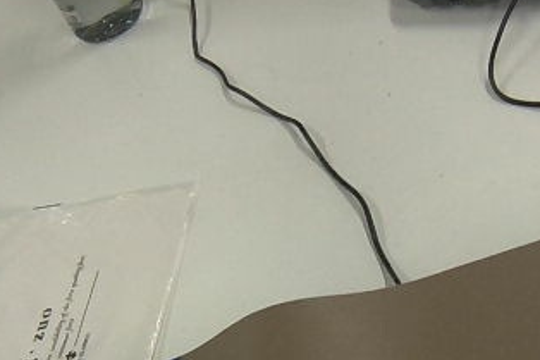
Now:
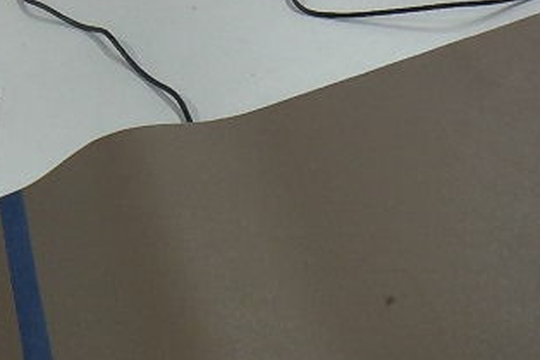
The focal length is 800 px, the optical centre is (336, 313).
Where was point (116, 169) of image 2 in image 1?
[271, 344]
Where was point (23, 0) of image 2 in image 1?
[226, 86]
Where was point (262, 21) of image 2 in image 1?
[458, 111]
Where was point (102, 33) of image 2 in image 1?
[295, 125]
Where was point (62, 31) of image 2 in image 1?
[259, 121]
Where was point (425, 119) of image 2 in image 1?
out of view
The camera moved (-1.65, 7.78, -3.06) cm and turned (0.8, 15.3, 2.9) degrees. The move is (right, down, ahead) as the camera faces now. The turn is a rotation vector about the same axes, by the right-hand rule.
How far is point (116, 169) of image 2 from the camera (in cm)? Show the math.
Same point in image 1: (271, 344)
Lens distortion: small
Corrected for the turn = (271, 344) rotated by (-0.8, -15.3, -2.9) degrees = (48, 367)
Shift in y = 367 - 169 = 198 px
Pixels from centre = 367 - 313 = 54 px
Depth = (focal length × move down - pixels from centre × move ahead) / shift = (800 × 7.78 - 54 × (-3.06)) / 198 = (6224 - (-165.24)) / 198 = 6389.24 / 198 = 32.3 cm
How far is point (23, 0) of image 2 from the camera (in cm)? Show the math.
Same point in image 1: (226, 86)
Lens distortion: small
Corrected for the turn = (226, 86) rotated by (-0.8, -15.3, -2.9) degrees = (-17, 93)
Shift in y = 93 - 0 = 93 px
Pixels from centre = 93 - 313 = -220 px
Depth = (focal length × move down - pixels from centre × move ahead) / shift = (800 × 7.78 - (-220) × (-3.06)) / 93 = (6224 - 673.2) / 93 = 5550.8 / 93 = 59.7 cm
